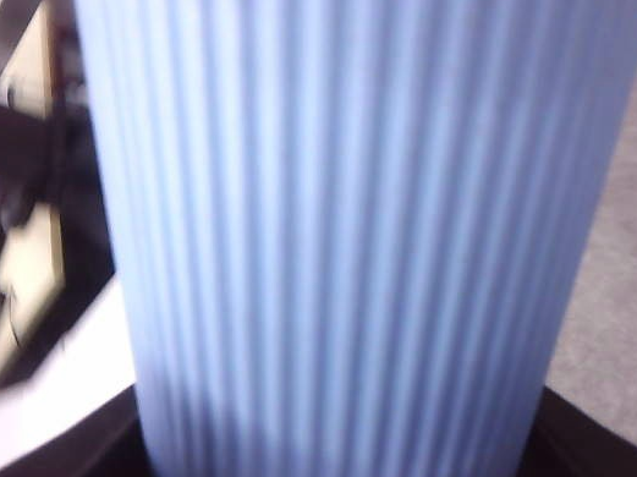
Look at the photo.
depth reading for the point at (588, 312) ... 9.8 in
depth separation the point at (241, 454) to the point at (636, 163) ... 7.3 in
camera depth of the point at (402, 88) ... 1.8 in
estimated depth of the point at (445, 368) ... 2.3 in
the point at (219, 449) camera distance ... 2.6 in
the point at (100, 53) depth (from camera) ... 2.2 in
